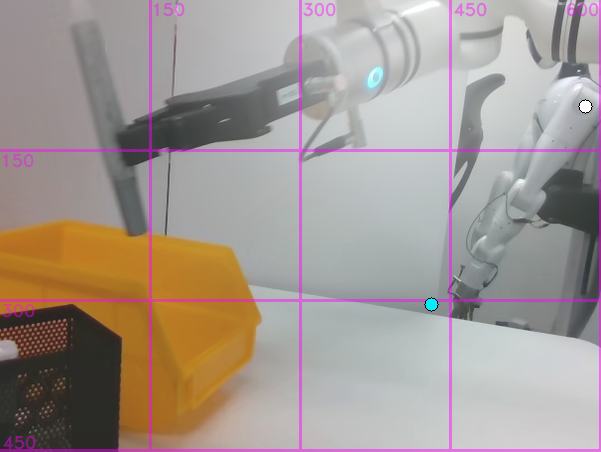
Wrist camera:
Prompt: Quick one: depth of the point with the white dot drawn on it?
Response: 173.4 centimetres, roughly.

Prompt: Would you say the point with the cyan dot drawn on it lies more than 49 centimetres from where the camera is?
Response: yes

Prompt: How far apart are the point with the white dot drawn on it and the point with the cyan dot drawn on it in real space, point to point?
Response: Close to 119.1 centimetres.

